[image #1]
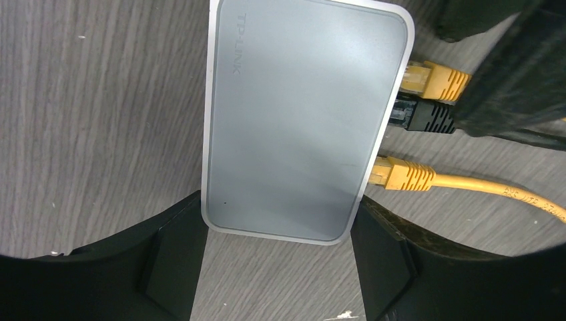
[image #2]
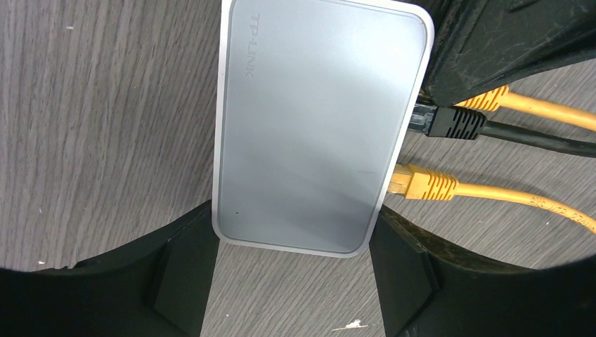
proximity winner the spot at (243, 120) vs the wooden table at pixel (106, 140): the spot at (243, 120)
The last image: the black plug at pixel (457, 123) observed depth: 12.2 cm
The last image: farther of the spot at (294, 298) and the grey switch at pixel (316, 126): the spot at (294, 298)
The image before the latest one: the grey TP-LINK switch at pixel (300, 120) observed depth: 11.0 cm
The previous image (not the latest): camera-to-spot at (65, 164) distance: 14.2 cm
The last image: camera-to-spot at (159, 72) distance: 12.3 cm
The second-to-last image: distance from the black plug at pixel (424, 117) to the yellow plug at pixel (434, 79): 1.6 cm
